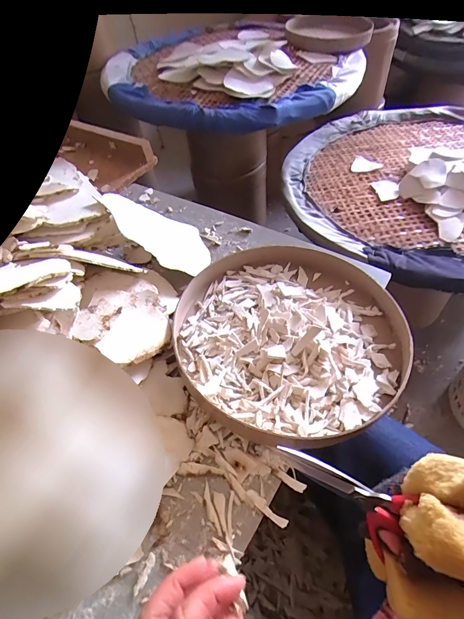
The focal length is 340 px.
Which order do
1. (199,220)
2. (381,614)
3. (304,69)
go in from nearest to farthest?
(381,614) < (199,220) < (304,69)

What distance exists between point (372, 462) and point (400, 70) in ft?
5.678

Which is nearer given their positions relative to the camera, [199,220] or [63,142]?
[199,220]

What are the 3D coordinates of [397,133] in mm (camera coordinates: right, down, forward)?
(535, -567, 1086)

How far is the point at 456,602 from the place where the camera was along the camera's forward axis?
0.825 ft

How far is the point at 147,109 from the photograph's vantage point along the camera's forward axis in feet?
3.142

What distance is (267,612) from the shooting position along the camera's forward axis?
48.6 cm

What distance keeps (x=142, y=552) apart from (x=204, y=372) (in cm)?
19.2

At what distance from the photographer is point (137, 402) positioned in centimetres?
39.3

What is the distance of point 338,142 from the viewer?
3.743 feet

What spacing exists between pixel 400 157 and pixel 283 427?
972mm

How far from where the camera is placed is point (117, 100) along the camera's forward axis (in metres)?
1.007

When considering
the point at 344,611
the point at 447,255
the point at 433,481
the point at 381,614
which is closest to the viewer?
the point at 433,481

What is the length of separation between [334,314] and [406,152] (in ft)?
2.664

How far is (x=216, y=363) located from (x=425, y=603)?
28.8 cm

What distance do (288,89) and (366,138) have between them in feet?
0.999

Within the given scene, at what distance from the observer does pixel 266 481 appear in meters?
0.365

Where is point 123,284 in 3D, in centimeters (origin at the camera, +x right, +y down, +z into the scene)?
(-16.0, -3.6, 49.9)

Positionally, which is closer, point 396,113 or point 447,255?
point 447,255

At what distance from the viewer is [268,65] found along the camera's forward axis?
3.315ft

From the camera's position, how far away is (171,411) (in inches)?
16.02

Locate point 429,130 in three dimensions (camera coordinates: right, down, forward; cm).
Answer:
(60.9, -55.1, 103.9)

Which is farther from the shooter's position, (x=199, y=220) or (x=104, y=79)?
(x=104, y=79)
